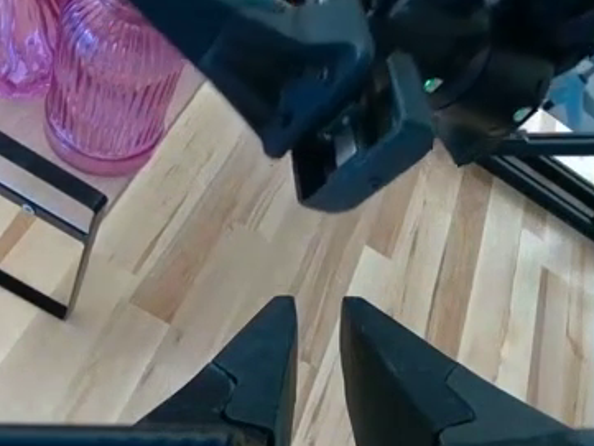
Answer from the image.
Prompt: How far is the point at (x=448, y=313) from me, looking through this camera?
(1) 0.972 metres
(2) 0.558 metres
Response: (2)

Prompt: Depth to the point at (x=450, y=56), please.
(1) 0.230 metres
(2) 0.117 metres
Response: (1)

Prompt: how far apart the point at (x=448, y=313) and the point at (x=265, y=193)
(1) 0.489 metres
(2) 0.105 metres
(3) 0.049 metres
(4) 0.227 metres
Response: (4)

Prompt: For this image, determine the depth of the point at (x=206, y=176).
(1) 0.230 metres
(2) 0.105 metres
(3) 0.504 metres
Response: (3)

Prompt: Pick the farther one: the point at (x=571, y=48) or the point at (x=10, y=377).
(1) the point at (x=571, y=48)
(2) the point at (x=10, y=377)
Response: (2)

